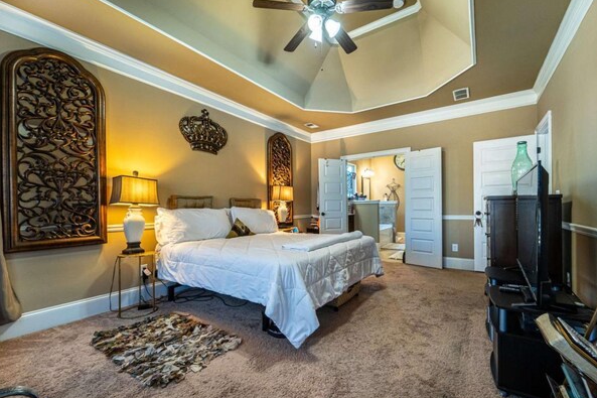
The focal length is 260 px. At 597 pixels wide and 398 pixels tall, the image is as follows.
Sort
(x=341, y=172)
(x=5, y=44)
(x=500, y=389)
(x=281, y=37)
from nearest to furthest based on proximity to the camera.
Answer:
(x=500, y=389) → (x=5, y=44) → (x=281, y=37) → (x=341, y=172)

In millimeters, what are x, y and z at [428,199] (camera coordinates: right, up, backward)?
(2217, -7, -4402)

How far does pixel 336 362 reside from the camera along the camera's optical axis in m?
1.76

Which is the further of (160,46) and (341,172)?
(341,172)

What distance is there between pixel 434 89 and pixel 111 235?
441cm

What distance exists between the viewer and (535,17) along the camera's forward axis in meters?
2.31

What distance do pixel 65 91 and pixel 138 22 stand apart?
3.08 feet

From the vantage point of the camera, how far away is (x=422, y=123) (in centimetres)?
462

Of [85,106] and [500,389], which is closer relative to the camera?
[500,389]

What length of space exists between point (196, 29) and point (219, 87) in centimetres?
84

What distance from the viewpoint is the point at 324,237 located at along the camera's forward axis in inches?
121

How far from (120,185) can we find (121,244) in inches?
27.3

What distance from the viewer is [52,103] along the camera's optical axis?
2476 mm

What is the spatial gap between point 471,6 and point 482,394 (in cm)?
288

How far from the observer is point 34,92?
7.85ft

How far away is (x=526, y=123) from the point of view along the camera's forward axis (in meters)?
3.79

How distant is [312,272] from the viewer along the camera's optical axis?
2133mm

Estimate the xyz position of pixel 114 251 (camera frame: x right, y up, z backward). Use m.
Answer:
(-1.94, -0.56, -2.84)

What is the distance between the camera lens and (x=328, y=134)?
569 cm

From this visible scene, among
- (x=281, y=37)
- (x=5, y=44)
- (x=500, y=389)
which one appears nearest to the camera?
(x=500, y=389)

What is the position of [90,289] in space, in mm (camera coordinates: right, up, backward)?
(-2055, -902, -2652)

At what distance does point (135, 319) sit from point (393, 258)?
14.2ft

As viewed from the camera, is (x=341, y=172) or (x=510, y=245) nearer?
(x=510, y=245)
